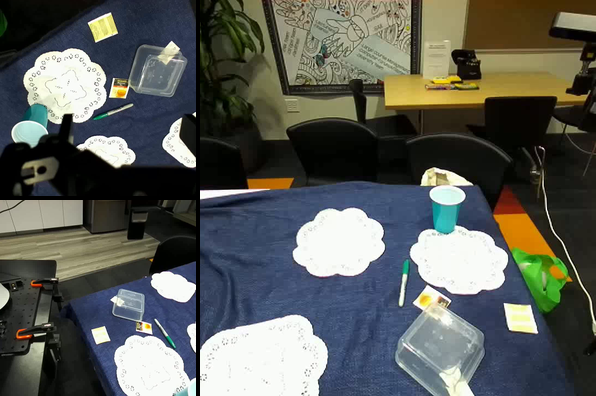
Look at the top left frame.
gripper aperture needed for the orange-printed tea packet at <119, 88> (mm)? 55 mm
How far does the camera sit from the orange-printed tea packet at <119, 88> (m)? 0.610 m
